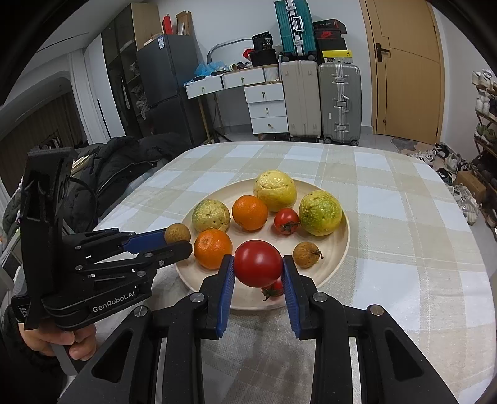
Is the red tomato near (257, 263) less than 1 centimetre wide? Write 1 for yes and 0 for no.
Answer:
0
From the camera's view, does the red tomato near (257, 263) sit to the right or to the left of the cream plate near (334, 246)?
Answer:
left
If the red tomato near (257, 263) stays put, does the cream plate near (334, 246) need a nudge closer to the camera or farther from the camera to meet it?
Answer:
closer
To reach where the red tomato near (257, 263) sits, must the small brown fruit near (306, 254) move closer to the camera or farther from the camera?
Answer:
closer
